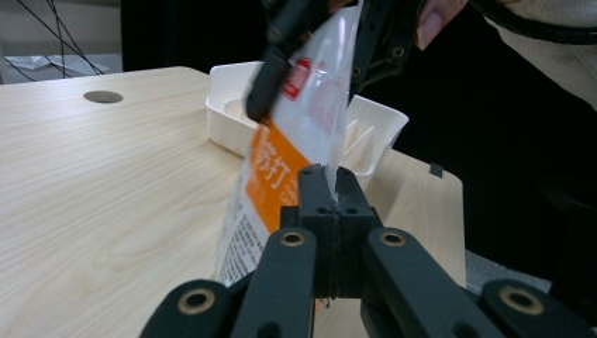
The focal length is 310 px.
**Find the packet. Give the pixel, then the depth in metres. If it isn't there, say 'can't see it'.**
(x=303, y=134), 0.148 m

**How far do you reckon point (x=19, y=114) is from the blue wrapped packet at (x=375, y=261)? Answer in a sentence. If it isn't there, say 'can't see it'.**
can't see it

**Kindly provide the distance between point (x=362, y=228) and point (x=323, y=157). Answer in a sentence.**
As the crow flies, point (x=362, y=228) to point (x=323, y=157) is 0.045 m.

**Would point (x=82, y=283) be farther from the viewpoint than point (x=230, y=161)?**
no

